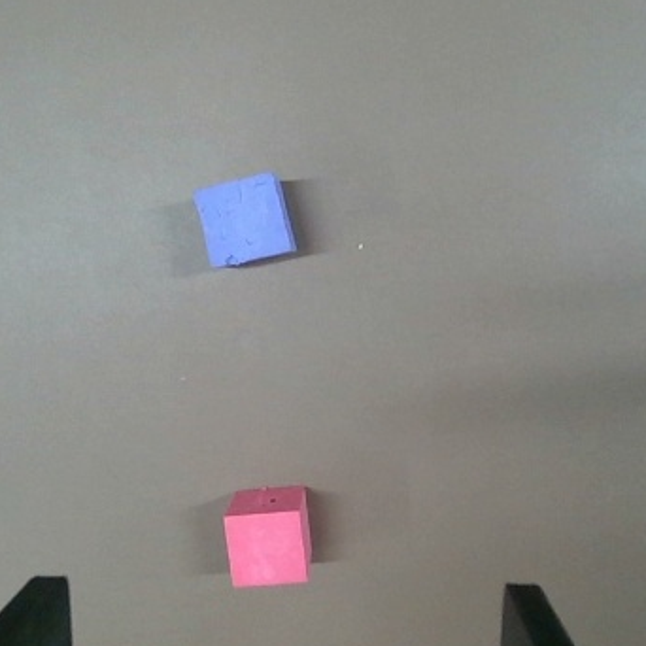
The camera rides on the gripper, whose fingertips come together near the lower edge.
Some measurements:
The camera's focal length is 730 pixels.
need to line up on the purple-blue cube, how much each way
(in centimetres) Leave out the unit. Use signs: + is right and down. (-5.8, -12.9)
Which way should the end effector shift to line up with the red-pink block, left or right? left
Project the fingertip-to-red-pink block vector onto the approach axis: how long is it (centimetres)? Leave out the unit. 40.0
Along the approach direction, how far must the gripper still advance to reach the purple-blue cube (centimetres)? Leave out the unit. 39.1
